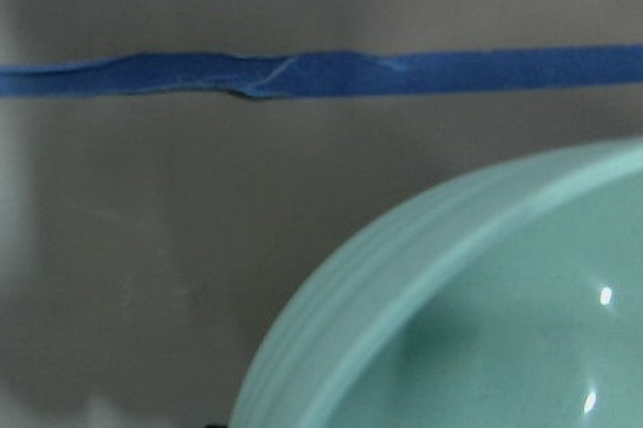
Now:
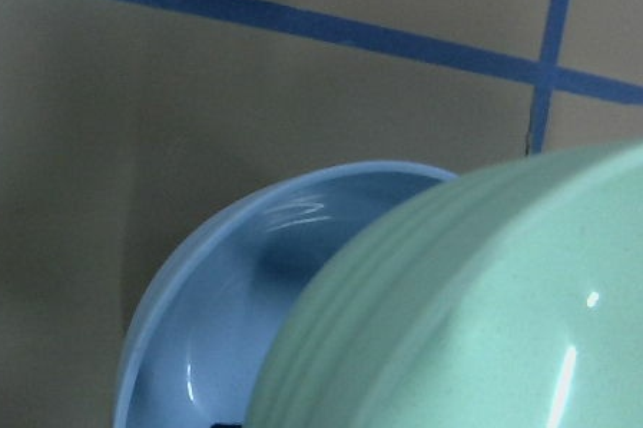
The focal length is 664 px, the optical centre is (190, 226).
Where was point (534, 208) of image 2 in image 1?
moved
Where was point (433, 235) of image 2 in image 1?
moved
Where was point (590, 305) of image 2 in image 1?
moved
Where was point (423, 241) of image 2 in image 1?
moved
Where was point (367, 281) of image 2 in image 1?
moved
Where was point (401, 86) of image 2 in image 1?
out of view
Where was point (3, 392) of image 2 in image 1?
out of view
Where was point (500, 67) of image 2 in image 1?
out of view
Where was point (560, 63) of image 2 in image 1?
out of view
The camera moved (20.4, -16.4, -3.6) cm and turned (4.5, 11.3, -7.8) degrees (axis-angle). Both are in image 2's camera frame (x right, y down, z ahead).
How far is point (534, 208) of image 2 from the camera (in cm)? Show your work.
Same point in image 1: it moved, so can't triangulate
Estimated depth ≈ 10.6 cm
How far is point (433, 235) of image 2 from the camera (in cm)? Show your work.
Same point in image 1: it moved, so can't triangulate
Estimated depth ≈ 11.4 cm
